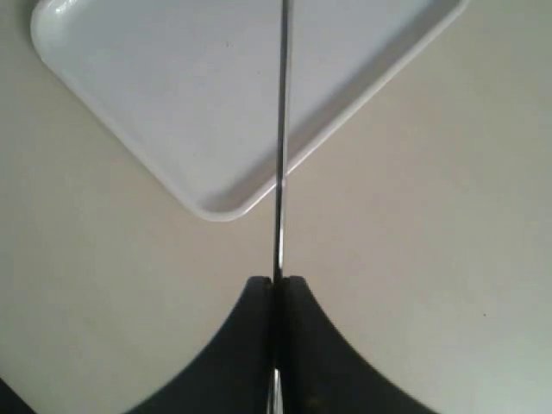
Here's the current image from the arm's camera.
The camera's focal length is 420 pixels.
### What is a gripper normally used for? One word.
Grasping

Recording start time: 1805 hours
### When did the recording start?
The recording started at 1805 hours.

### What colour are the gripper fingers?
The gripper fingers are black.

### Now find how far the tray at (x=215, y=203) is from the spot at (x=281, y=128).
0.070 meters.

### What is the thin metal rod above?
The thin metal rod is above the tray and the table.

